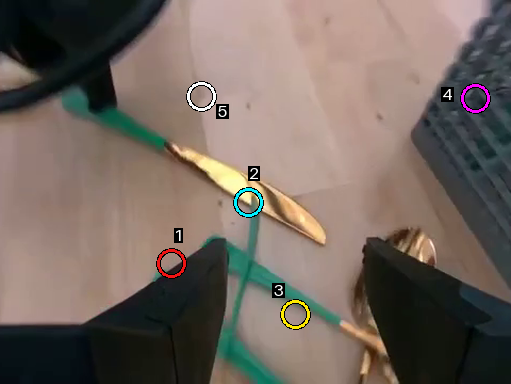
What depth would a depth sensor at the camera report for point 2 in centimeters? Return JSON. {"answer_cm": 23.3}
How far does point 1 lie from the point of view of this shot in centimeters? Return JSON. {"answer_cm": 21.7}
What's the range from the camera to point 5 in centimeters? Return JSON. {"answer_cm": 27.5}
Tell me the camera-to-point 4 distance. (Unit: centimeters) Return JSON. {"answer_cm": 17.9}
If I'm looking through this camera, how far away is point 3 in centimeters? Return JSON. {"answer_cm": 20.5}
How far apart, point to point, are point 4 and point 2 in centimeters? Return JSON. {"answer_cm": 14.3}
